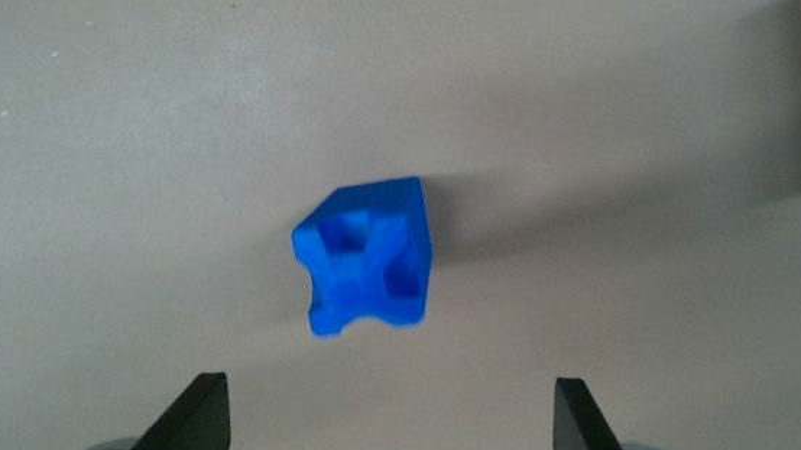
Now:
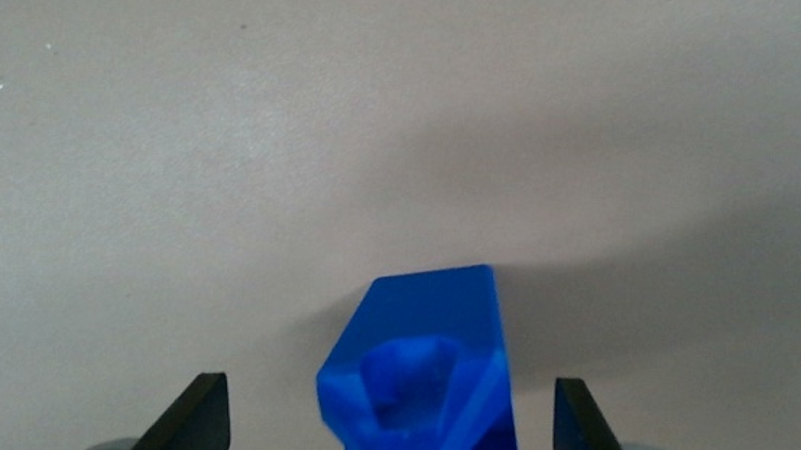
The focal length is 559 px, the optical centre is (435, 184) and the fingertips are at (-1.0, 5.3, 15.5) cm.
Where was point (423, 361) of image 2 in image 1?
[359, 226]
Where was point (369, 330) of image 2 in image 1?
[325, 210]
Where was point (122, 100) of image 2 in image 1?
[145, 63]
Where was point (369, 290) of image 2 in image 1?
[330, 195]
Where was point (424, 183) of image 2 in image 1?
[370, 119]
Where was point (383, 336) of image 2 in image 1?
[334, 211]
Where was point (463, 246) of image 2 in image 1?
[400, 164]
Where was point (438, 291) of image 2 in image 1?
[377, 191]
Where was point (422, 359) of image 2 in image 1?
[359, 224]
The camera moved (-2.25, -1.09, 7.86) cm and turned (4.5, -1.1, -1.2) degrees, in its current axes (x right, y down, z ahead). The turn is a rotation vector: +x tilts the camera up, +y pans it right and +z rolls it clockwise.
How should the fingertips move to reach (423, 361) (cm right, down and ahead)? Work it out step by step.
Same point in image 1: (359, 226)
Lens distortion: small
Without the rotation = (359, 226) rotated by (-4.5, 1.1, 1.2) degrees = (368, 269)
Parallax in y = 269 - 361 = -92 px
Pixels from centre = 269 - 184 = 85 px
Depth = (focal length * move down - pixels from centre * move ahead) / parallax = (559 * (-1.09) - 85 * 7.86) / (-92) = (-609.31 - 668.1) / (-92) = -1277.41 / (-92) = 13.9 cm
Right of the camera = (x - centre x) * depth / focal length = (423 - 435) * 13.9 / 559 = -0.3 cm
Down from the camera = (y - centre y) * depth / focal length = (361 - 184) * 13.9 / 559 = 4.4 cm
Offset = (right, down, depth) - fingertips = (-0.3, 4.4, 13.9) - (-1.0, 5.3, 15.5) = (0.7, -0.9, -1.6) cm
Between the fingers? maybe
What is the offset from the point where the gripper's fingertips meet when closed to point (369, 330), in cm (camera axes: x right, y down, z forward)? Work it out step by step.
Same point in image 1: (325, 210)
Lens distortion: small
Without the rotation = (325, 210) rotated by (-4.5, 1.1, 1.2) degrees = (334, 252)
Parallax in y = 252 - 330 = -78 px
Pixels from centre = 252 - 184 = 68 px
Depth = (focal length * move down - pixels from centre * move ahead) / parallax = (559 * (-1.09) - 68 * 7.86) / (-78) = (-609.31 - 534.48) / (-78) = -1143.79 / (-78) = 14.7 cm
Right of the camera = (x - centre x) * depth / focal length = (369 - 435) * 14.7 / 559 = -1.7 cm
Down from the camera = (y - centre y) * depth / focal length = (330 - 184) * 14.7 / 559 = 3.8 cm
Offset = (right, down, depth) - fingertips = (-1.7, 3.8, 14.7) - (-1.0, 5.3, 15.5) = (-0.7, -1.5, -0.8) cm
Between the fingers? maybe
